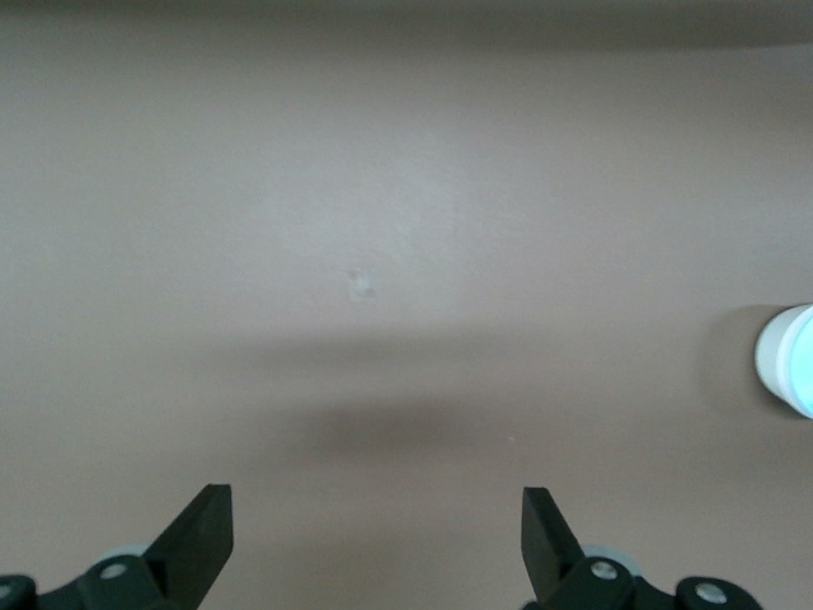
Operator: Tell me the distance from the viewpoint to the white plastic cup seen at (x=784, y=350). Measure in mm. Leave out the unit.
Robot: 459
